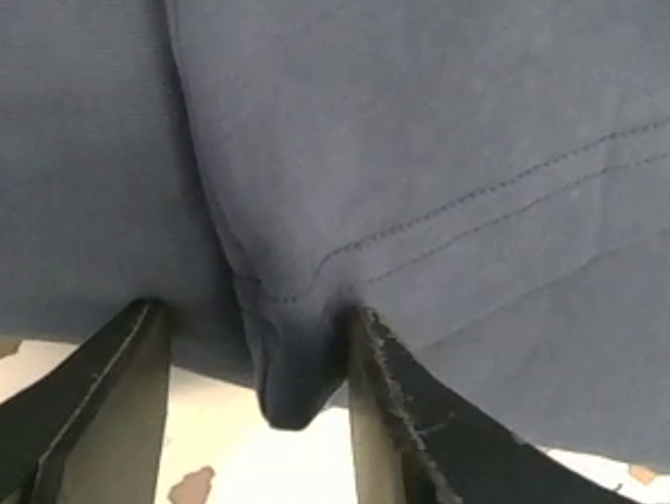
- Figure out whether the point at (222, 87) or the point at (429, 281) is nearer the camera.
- The point at (222, 87).
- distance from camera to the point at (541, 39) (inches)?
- 6.1 inches.
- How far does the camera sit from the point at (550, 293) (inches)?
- 7.2 inches.
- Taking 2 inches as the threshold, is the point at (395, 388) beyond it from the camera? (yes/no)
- Yes.
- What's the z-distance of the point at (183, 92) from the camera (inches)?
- 5.3 inches.
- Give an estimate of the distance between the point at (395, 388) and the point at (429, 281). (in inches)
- 2.3 inches.
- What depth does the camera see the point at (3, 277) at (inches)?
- 5.4 inches.
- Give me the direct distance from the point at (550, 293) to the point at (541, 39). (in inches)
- 2.1 inches.
